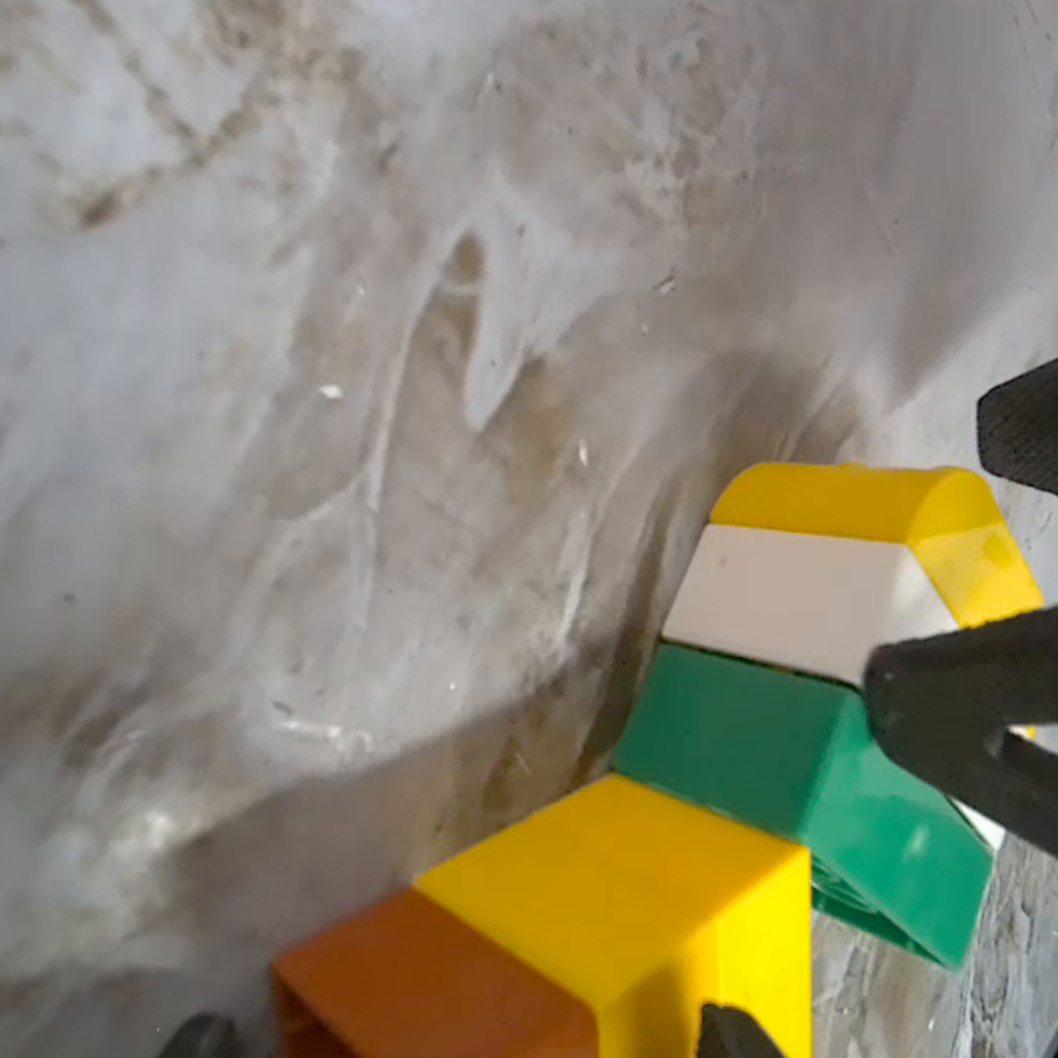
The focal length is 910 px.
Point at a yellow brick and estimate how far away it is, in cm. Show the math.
Position in the image: (929, 508)
Opposite edges: (765, 464), (1031, 576)
Apparent size = sqrt((1031 - 765)^2 + (576 - 464)^2) = 289 px
True size ≈ 4.4 cm
Depth = focal length * true size / apparent size = 910 * 4.4 / 289 = 13.9 cm
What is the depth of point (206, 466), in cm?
9.0
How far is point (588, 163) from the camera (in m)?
0.120
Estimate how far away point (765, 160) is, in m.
0.145
